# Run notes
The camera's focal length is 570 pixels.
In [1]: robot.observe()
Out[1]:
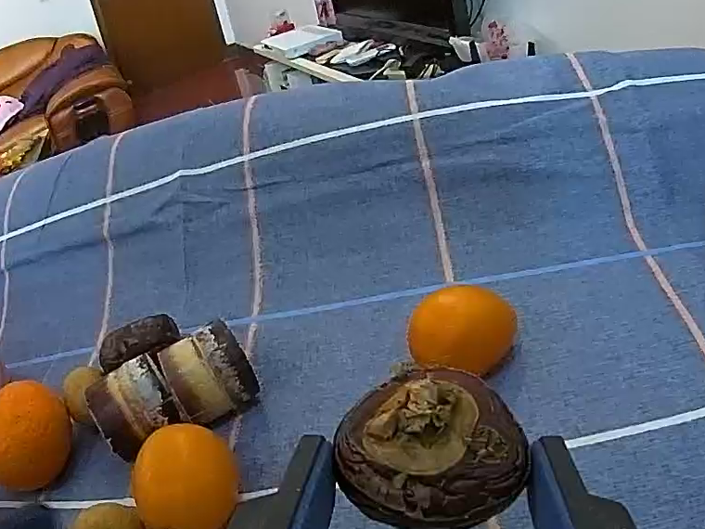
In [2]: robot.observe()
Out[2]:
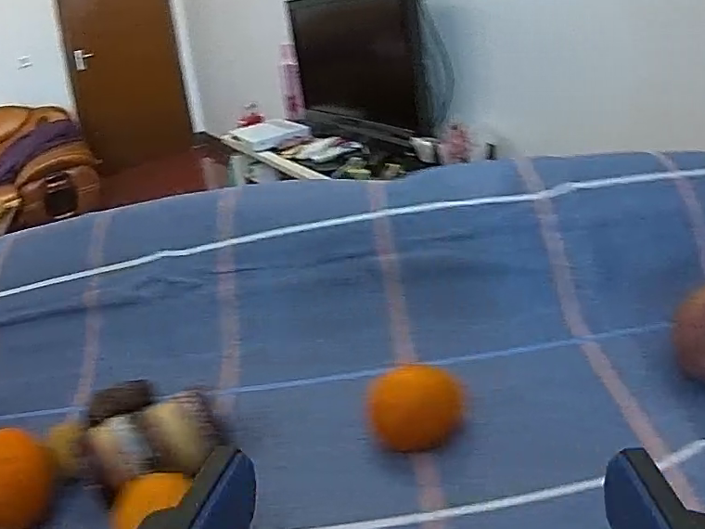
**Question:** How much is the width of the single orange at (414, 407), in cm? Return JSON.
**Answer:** {"answer_cm": 3.9}

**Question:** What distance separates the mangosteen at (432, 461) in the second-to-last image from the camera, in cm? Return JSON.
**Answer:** {"answer_cm": 10.6}

